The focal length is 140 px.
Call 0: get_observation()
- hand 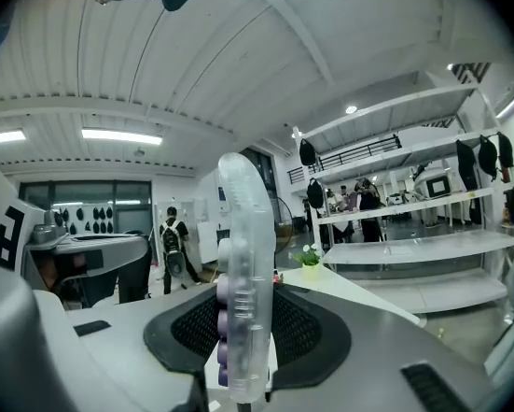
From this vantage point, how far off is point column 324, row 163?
6.06 m.
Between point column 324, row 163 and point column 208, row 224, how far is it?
5.64 m.
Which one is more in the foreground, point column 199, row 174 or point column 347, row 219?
Point column 347, row 219.
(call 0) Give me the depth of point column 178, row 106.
1.63 m.
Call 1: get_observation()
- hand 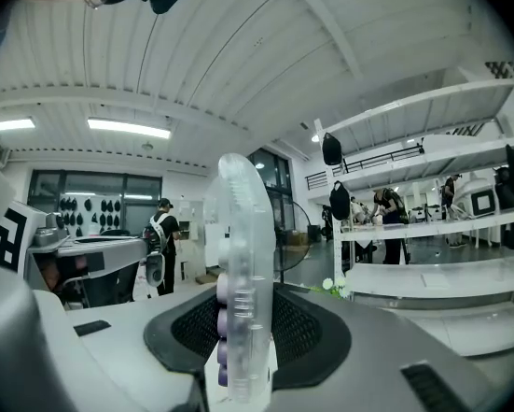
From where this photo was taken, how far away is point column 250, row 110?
1.97 m.
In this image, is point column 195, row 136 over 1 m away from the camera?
Yes.
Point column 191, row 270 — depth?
2.74 m.
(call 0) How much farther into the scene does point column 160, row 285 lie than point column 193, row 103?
0.41 m.
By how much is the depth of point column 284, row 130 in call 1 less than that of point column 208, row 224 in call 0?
1.39 m.
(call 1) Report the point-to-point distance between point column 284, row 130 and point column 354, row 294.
2.43 m.
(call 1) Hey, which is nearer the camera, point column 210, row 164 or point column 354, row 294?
Point column 354, row 294.
